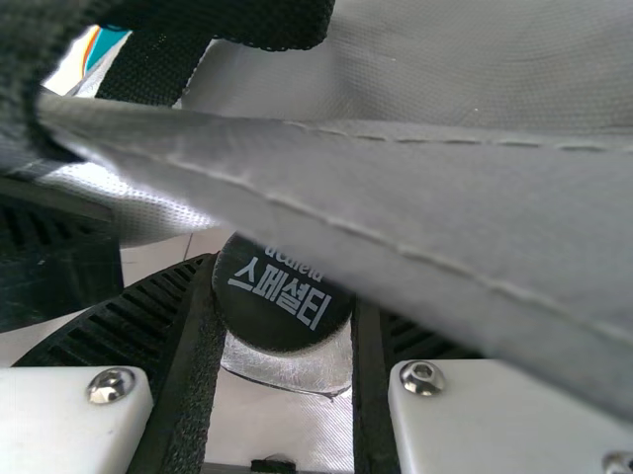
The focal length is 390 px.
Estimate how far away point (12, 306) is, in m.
0.078
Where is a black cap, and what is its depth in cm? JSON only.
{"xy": [280, 306], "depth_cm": 9.9}
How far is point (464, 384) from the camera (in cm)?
6.3
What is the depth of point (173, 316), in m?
0.089
